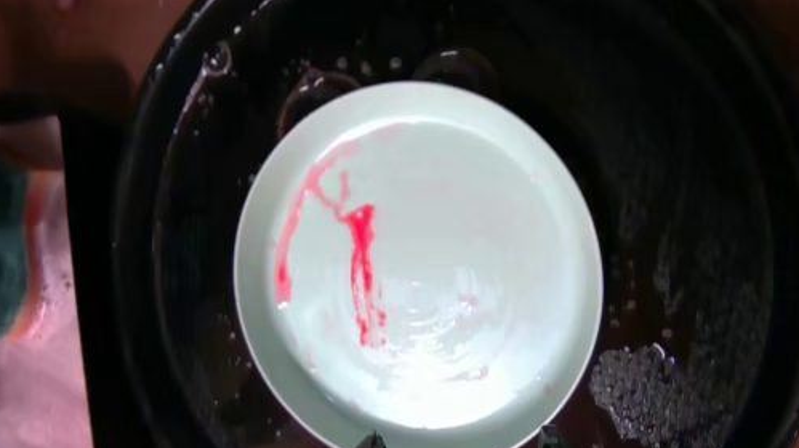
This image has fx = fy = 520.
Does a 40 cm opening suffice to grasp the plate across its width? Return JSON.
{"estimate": true}
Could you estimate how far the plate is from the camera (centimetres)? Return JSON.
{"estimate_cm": 25.9}
